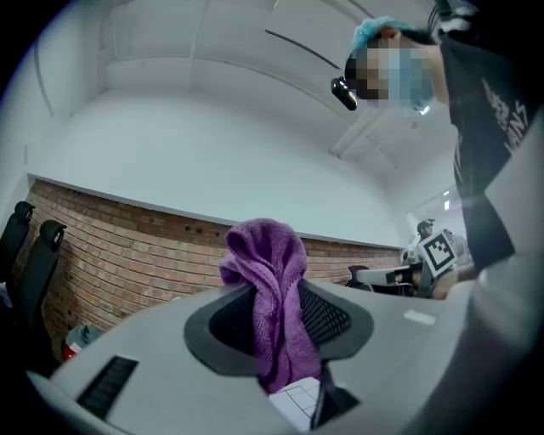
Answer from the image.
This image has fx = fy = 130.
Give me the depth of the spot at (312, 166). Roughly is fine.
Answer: Approximately 51 inches
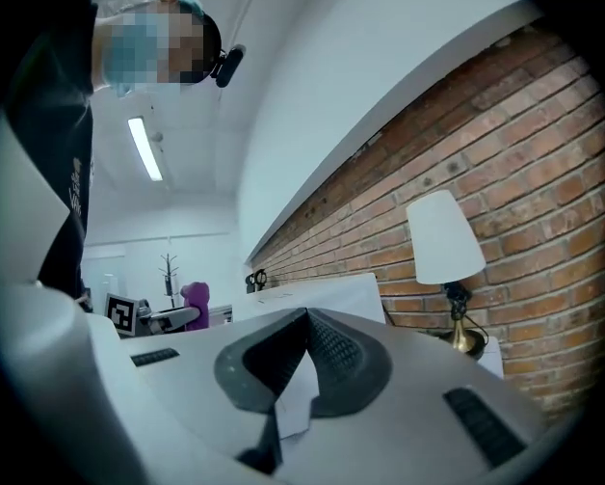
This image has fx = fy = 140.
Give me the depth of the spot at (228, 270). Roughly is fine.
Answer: Approximately 106 inches
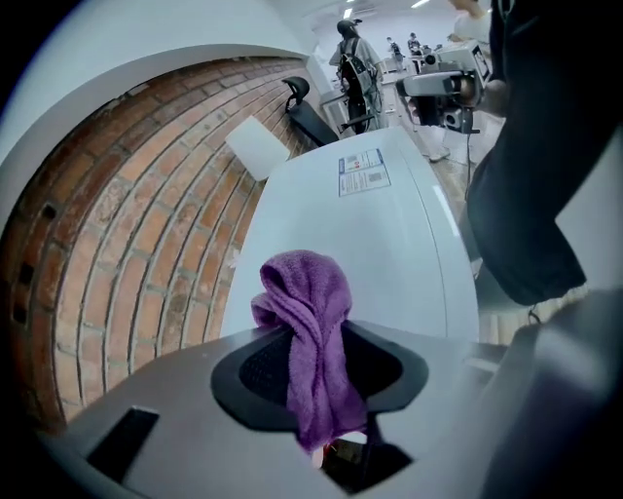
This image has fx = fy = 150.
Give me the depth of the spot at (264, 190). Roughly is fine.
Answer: Approximately 12 inches
